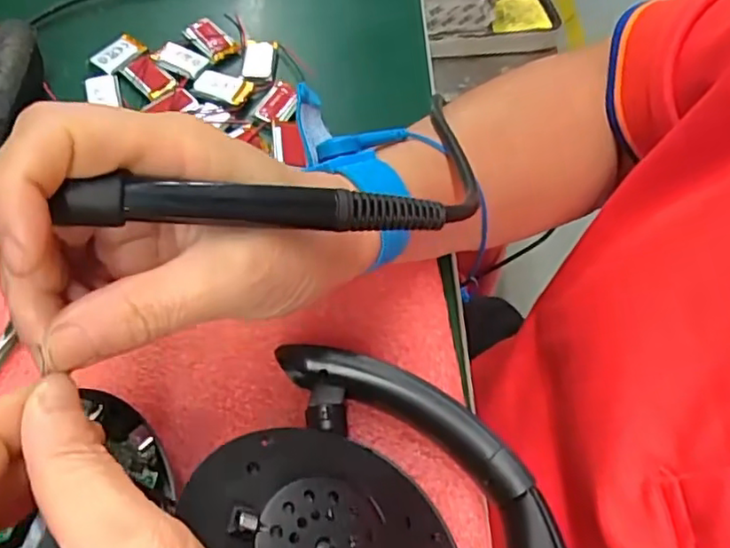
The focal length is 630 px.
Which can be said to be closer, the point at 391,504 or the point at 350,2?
the point at 391,504

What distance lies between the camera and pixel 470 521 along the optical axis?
246 mm

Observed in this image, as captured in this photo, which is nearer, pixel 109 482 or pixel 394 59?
pixel 109 482

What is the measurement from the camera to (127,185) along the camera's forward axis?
16.5cm

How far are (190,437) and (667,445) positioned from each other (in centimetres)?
16.7

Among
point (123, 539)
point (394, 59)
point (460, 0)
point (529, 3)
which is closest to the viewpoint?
point (123, 539)

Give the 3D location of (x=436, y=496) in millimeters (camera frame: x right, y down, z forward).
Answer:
(26, 84, 249)

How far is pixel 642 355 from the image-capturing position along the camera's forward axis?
0.780 feet

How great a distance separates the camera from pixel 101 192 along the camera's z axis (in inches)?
6.36

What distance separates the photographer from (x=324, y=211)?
18.1 cm

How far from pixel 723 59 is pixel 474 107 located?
9.4 centimetres

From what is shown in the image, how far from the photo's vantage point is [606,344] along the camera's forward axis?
0.256 meters

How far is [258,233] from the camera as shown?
0.589 ft

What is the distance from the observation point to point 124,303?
16.5cm

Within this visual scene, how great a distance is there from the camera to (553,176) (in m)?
0.299

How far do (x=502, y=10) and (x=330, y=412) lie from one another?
1.682 ft

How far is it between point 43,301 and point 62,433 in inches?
1.50

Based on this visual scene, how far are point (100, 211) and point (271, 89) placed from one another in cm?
20.1

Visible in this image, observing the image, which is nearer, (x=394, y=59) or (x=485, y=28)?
(x=394, y=59)

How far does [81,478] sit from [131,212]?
6.9 cm

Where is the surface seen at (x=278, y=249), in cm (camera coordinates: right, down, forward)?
(-2.6, -0.8, 18.3)

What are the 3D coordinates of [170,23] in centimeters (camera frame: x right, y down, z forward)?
(-13.0, -16.7, 39.7)

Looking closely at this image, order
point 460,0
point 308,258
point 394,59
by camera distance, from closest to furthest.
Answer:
point 308,258, point 394,59, point 460,0
